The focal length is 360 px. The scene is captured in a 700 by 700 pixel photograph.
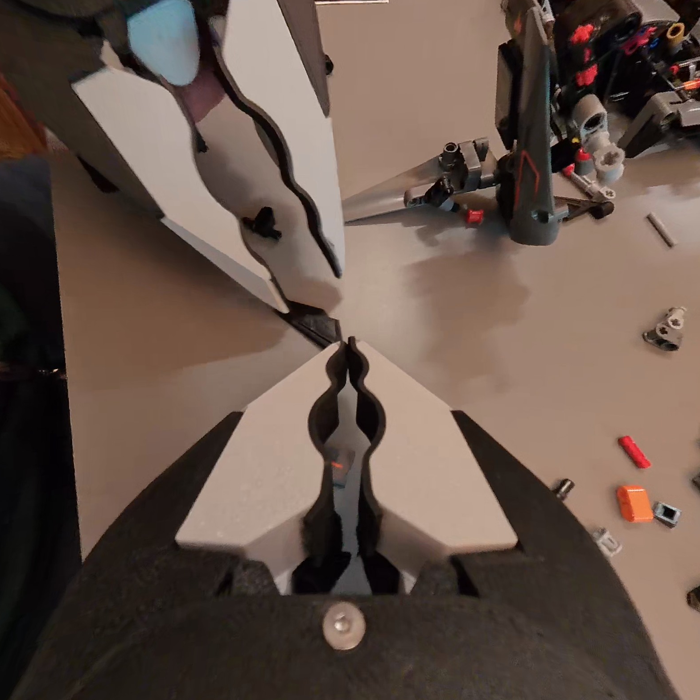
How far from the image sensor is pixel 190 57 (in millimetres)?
144

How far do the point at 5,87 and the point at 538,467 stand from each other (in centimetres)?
78.1

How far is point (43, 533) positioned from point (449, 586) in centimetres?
22.7

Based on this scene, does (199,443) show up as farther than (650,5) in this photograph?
No

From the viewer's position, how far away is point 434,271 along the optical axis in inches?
7.97

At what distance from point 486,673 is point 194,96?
21.2 cm

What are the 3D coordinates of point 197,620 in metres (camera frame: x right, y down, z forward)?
(-0.021, 0.038, 0.047)

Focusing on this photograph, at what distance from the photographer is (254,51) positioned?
0.422 ft

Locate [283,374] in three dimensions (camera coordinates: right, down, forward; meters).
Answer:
(-0.033, 0.013, 0.176)

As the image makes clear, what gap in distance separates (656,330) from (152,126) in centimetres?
23.6

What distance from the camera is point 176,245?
20.4 cm

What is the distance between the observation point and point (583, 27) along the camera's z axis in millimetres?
100

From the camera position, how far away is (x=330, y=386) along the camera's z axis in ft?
0.338

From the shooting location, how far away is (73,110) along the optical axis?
4.60 inches

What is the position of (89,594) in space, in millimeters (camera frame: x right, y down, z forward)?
(-41, 38, 53)

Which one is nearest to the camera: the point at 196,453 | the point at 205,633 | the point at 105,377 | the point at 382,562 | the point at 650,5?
the point at 205,633

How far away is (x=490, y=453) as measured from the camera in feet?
0.265

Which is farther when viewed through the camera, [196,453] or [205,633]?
[196,453]

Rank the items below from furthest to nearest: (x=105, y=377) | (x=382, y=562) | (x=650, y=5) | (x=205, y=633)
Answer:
(x=650, y=5)
(x=105, y=377)
(x=382, y=562)
(x=205, y=633)

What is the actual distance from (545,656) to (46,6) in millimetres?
181

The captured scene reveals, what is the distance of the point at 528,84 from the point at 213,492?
0.515 ft

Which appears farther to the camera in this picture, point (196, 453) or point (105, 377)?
point (105, 377)

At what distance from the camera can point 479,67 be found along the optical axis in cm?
26.9
